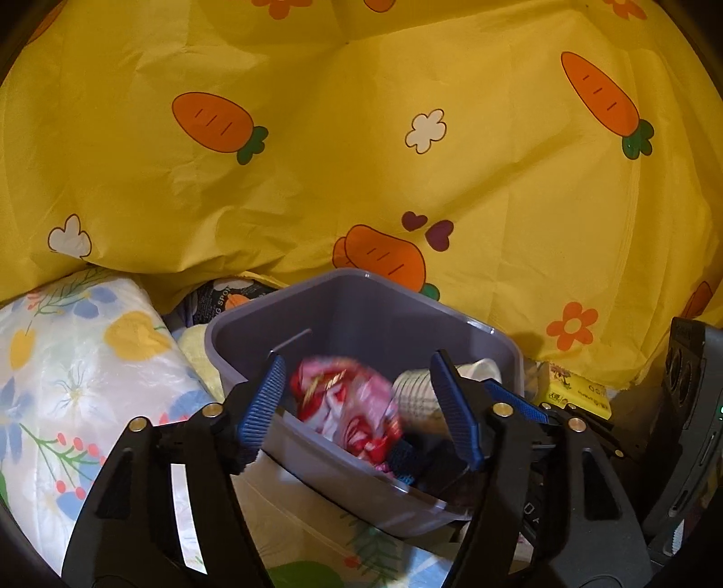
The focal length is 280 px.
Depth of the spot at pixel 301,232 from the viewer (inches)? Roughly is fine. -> ~19 inches
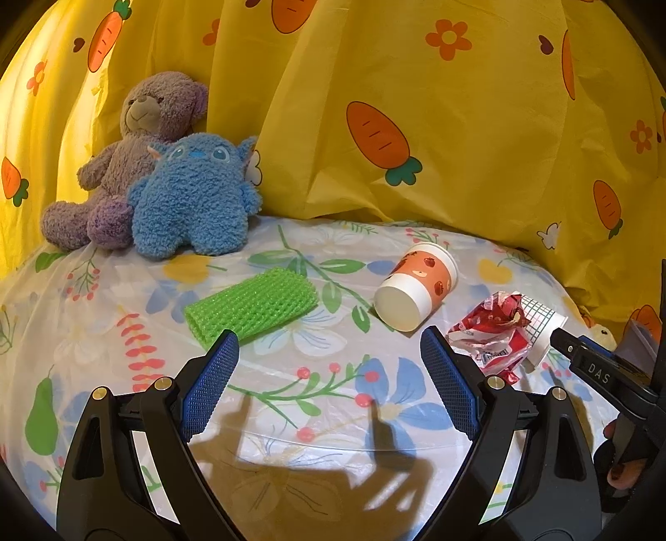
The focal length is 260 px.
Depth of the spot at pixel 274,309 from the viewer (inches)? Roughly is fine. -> ~8 inches
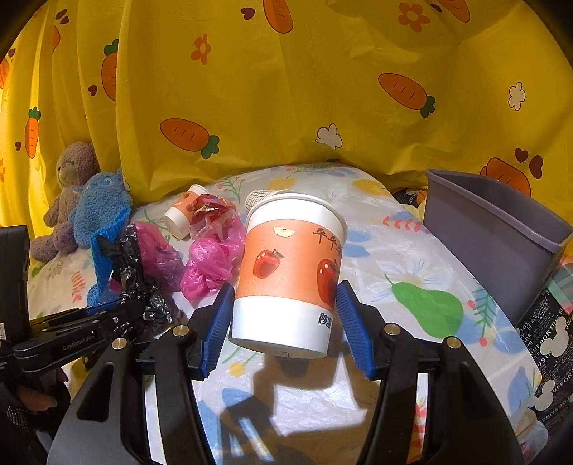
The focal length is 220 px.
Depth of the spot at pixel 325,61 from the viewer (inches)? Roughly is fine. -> ~15 inches
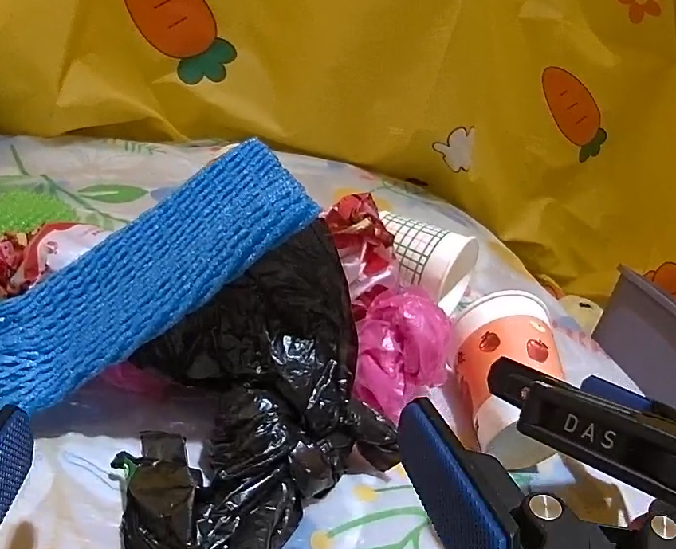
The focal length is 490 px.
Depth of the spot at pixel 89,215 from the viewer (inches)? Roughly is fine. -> ~13 inches
